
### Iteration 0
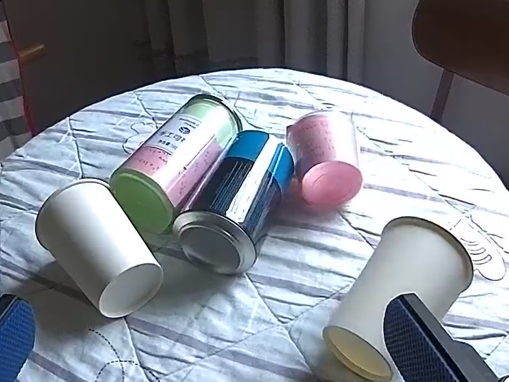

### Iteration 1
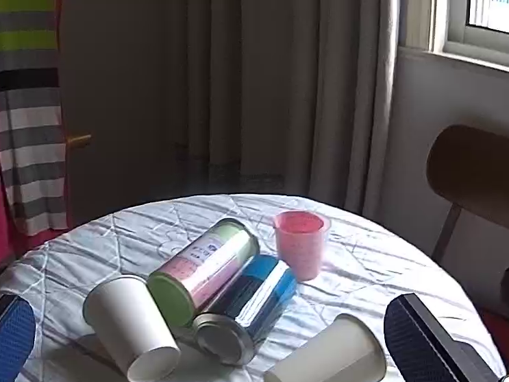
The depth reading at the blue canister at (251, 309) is 0.373 m.
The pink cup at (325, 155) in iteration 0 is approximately 0.056 m in width.
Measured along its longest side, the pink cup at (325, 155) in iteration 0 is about 0.089 m.
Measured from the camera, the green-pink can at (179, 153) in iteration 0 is 0.348 m away.
